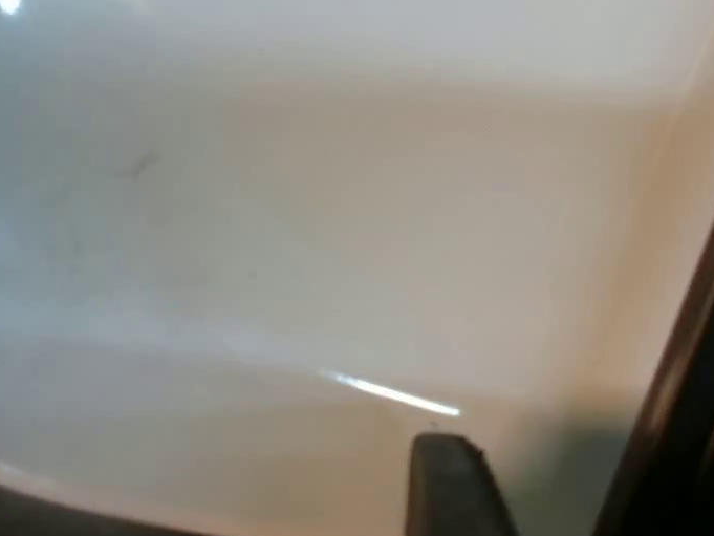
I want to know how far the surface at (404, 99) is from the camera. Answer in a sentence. Along the camera's viewing axis, the surface at (404, 99) is 10.9 cm out.
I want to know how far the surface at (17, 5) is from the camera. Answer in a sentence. Along the camera's viewing axis, the surface at (17, 5) is 10.7 cm out.
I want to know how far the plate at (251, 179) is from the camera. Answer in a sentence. Along the camera's viewing axis, the plate at (251, 179) is 11.2 cm out.
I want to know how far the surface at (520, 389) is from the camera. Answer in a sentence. Along the camera's viewing axis, the surface at (520, 389) is 12.0 cm out.
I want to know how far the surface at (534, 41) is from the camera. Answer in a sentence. Along the camera's viewing axis, the surface at (534, 41) is 10.7 cm out.
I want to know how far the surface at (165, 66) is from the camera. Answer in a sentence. Along the camera's viewing axis, the surface at (165, 66) is 10.8 cm out.
